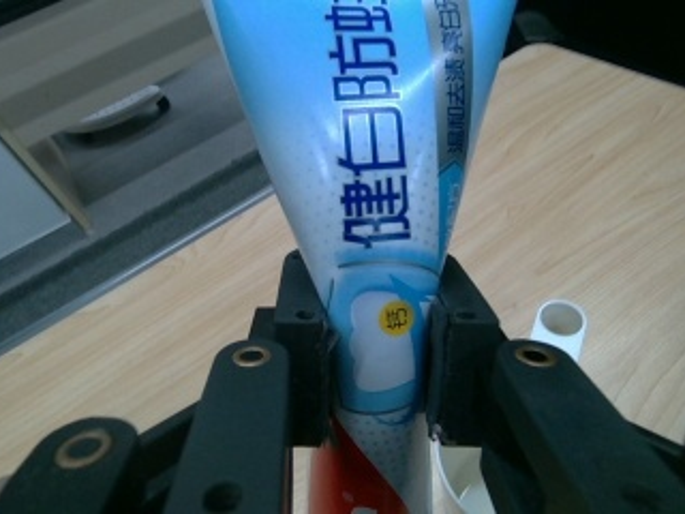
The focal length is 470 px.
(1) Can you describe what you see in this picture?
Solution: A black two-fingered gripper holds a blue, white and red tube with Chinese writing above a light wood-grain table, with white objects partly visible behind it.
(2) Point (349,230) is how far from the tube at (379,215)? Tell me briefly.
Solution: It's about 0.2 inches.
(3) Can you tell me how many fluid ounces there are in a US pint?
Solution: 16 US fluid ounces
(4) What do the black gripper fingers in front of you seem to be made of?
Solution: Black plastic, with metal-ringed holes
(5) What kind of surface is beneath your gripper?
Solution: A light wood-grain tabletop
